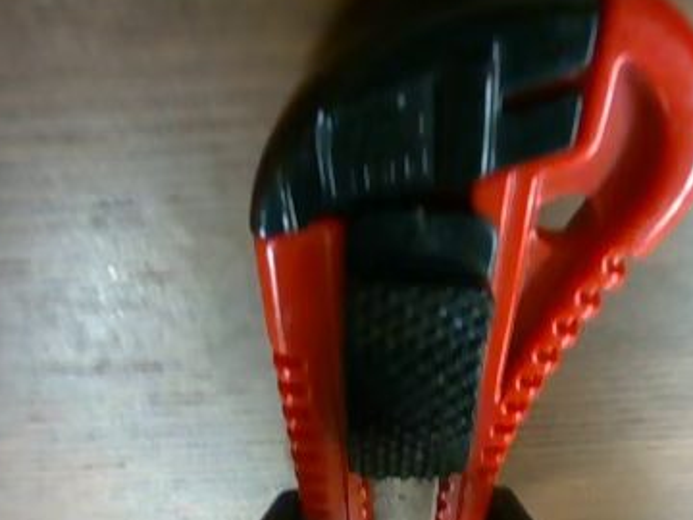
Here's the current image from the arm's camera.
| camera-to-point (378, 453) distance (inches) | 2.7 |
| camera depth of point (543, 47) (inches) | 2.0 |
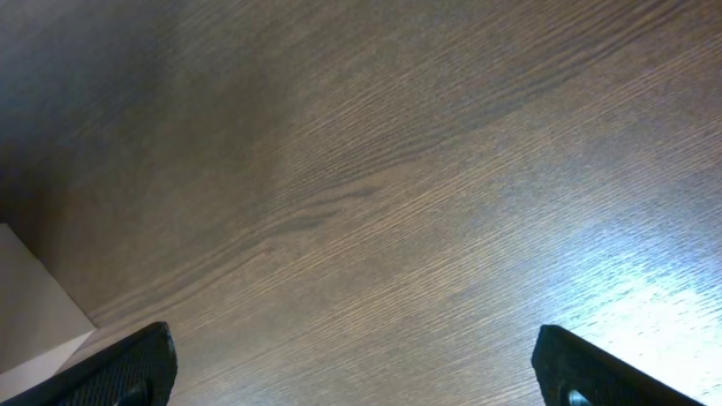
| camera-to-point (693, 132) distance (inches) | 10.1 |
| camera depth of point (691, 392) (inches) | 10.5 |
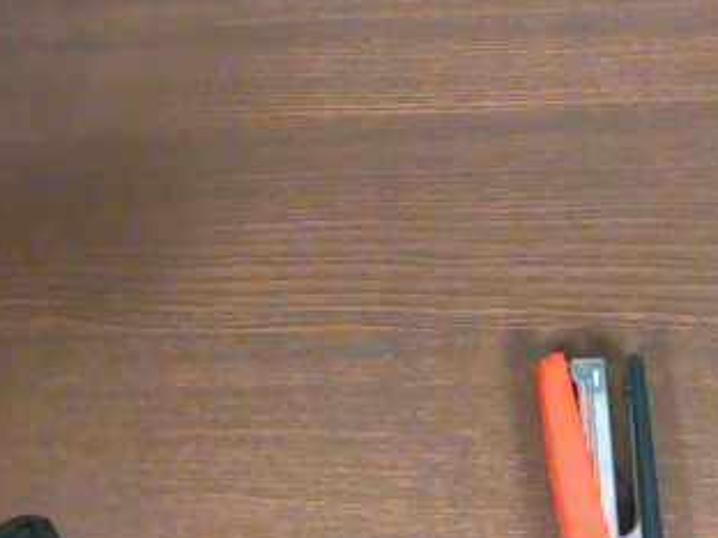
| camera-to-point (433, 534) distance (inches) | 11.4 |
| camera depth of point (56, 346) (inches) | 14.4 |
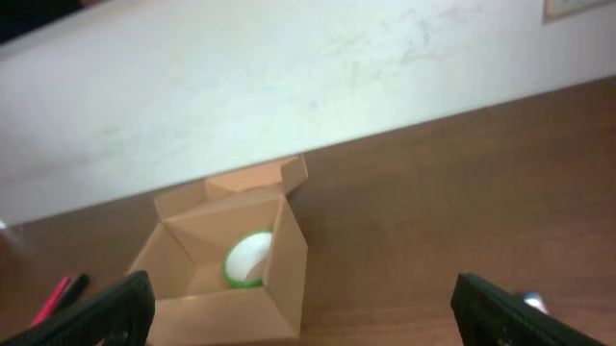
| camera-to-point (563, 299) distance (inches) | 11.8 |
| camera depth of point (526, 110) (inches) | 21.8 |
